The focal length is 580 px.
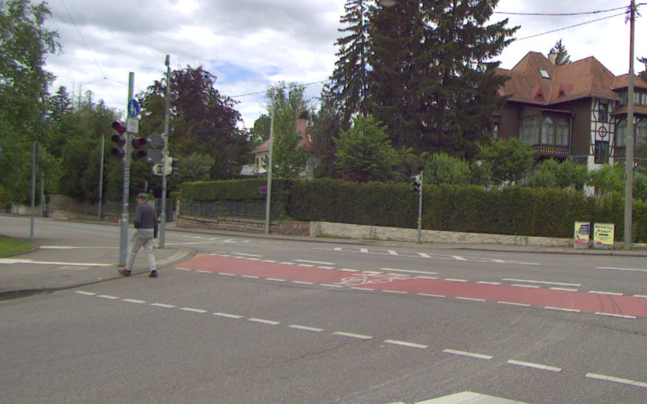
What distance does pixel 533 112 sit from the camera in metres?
50.8

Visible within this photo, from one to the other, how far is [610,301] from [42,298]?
28.3 feet

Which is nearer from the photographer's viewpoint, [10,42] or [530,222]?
[10,42]

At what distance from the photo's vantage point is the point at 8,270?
11533 mm

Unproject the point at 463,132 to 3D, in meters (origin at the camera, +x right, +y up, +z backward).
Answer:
(10.46, 5.01, -42.51)

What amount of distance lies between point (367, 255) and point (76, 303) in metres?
8.54

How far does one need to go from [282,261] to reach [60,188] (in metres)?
74.0

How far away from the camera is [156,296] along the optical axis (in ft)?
30.0

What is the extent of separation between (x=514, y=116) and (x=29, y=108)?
43098mm

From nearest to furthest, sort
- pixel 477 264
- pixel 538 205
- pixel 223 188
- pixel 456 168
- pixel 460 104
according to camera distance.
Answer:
pixel 477 264 < pixel 538 205 < pixel 456 168 < pixel 223 188 < pixel 460 104

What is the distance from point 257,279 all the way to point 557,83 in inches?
1936

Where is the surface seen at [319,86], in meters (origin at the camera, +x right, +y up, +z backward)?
(-0.34, 11.89, -62.09)

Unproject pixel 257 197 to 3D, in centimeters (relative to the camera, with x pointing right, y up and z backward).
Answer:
(-405, 31, -3646)

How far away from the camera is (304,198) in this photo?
112 feet

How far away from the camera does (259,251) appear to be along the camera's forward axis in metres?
16.8

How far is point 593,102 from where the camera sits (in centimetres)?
4935

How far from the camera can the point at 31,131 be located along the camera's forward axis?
75.8 ft

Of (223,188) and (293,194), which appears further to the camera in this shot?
(223,188)

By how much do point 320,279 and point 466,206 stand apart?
741 inches

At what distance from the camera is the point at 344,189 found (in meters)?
32.5

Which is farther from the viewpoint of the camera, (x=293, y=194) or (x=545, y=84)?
(x=545, y=84)

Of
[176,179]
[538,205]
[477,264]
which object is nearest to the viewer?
[477,264]

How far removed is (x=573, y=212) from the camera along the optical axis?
25526mm
